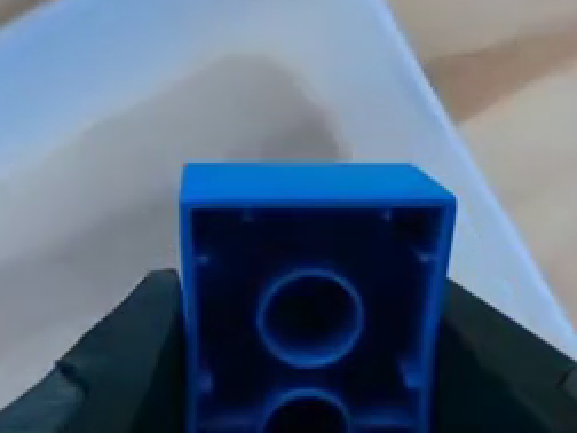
* **range to the blue block located at (310, 365):** 8.9 centimetres.
* **distance from camera to point (269, 427):** 9.3 centimetres.
* **depth reading for point (193, 49):** 19.7 centimetres.
